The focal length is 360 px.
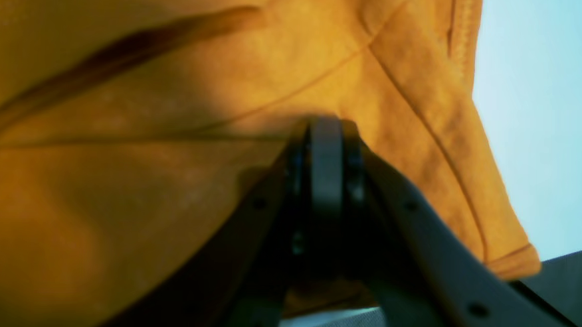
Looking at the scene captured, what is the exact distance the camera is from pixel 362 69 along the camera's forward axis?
0.114 metres

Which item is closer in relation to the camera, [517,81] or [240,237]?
[240,237]

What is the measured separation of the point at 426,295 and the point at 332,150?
4.4cm

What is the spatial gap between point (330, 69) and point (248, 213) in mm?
57

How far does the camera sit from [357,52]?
11.3 cm

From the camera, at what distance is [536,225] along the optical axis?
129mm

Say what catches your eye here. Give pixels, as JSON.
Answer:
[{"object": "t-shirt", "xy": [105, 173]}]

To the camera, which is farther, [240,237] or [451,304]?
[240,237]

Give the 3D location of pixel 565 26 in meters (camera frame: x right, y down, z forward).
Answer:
(0.092, -0.046, 0.114)

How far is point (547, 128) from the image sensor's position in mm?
121

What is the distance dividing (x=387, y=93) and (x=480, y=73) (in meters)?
0.030

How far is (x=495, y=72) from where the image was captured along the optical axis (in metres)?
0.113

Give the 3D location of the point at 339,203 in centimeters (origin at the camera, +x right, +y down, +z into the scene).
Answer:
(1.2, 1.0, 8.8)

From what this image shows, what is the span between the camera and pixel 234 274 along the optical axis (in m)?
0.065

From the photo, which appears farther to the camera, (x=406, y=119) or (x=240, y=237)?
(x=406, y=119)

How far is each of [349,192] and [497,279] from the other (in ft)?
0.129

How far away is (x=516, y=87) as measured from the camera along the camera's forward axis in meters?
0.116

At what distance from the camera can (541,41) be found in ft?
0.375
